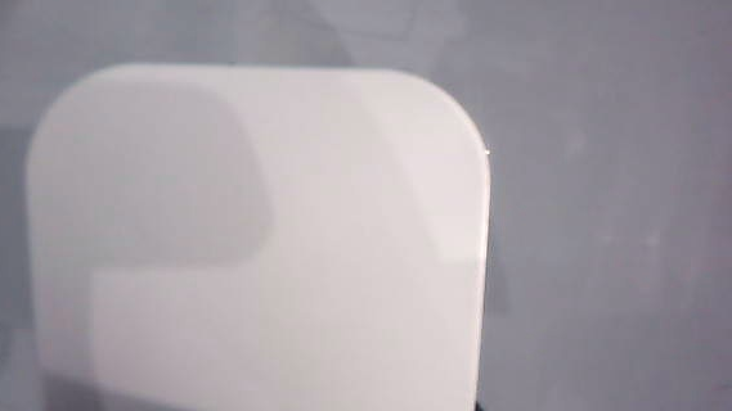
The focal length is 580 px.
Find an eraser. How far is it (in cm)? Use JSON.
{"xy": [257, 263], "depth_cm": 7.9}
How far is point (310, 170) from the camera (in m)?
0.079
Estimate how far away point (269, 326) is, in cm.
7.9
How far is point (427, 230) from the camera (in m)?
0.080
